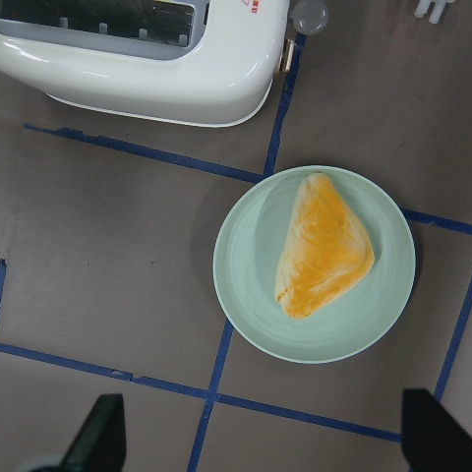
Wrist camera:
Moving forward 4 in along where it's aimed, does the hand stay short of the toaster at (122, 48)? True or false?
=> True.
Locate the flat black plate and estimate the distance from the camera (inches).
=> I don't see the flat black plate anywhere in the frame.
